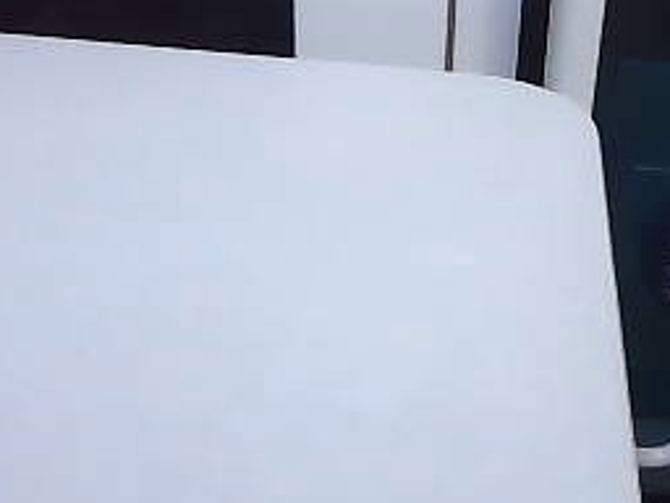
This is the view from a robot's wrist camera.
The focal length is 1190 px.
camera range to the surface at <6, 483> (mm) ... 290
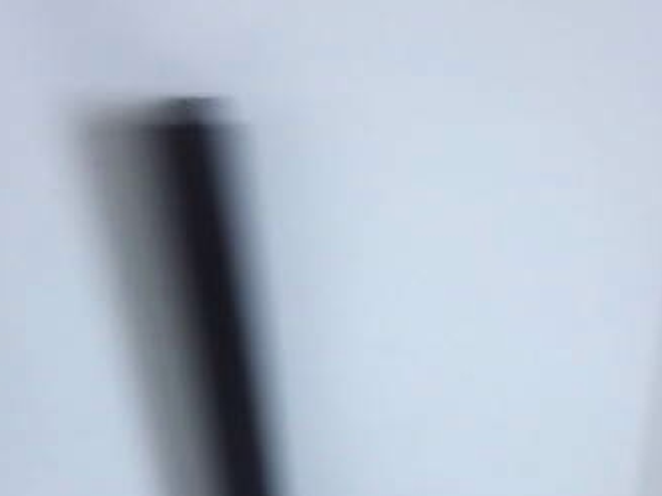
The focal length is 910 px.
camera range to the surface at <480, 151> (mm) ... 168
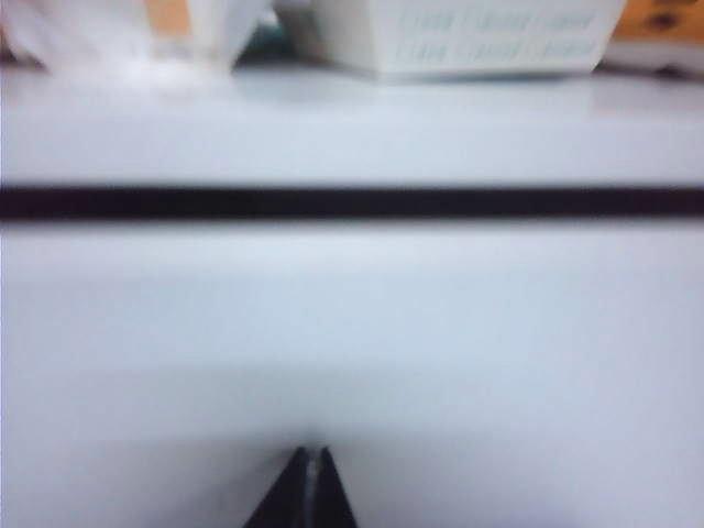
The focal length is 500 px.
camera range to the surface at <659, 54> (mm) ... 263
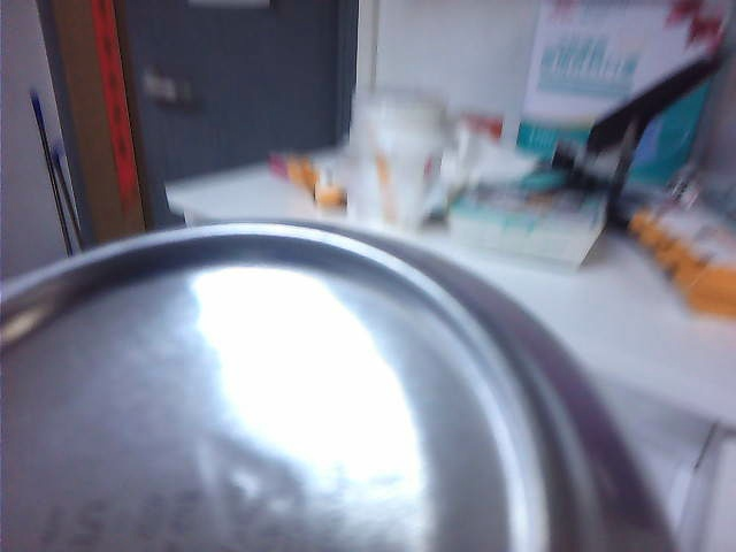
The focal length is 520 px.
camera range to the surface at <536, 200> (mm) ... 501
